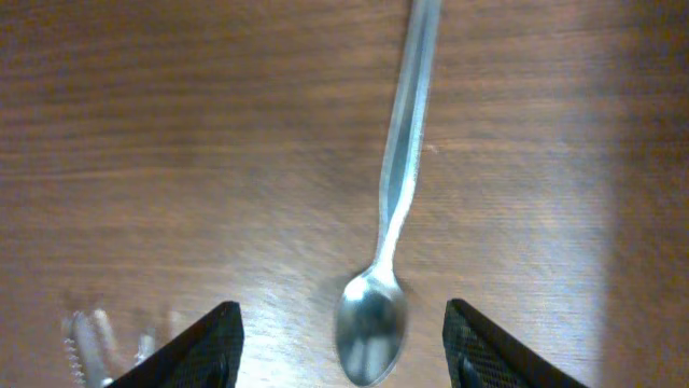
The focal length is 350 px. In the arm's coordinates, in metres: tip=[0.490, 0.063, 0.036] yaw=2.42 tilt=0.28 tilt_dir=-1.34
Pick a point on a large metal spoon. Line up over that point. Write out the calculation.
Large metal spoon: pixel (371, 310)
Spot straight below the gripper: (368, 252)
Gap right in the picture ≈ 0.003 m
Gap up in the picture ≈ -0.026 m
Picture right, in the arm's axes = (cos(yaw), sin(yaw)) = (cos(2.42), sin(2.42)) = (-0.751, 0.661)
Picture up, in the arm's axes = (-sin(yaw), cos(yaw)) = (-0.661, -0.751)
Move = gap right * picture right + gap up * picture up = 0.003 * (-0.751, 0.661) + (-0.026) * (-0.661, -0.751) = (0.015, 0.022) m
New position = tip + move = (0.490, 0.063) + (0.015, 0.022) = (0.505, 0.085) m
Length of the move = sqrt(0.015^2 + 0.022^2) = 0.027 m
Lined up before the move (within 0.02 m)? 0.027 >= 0.02, so no
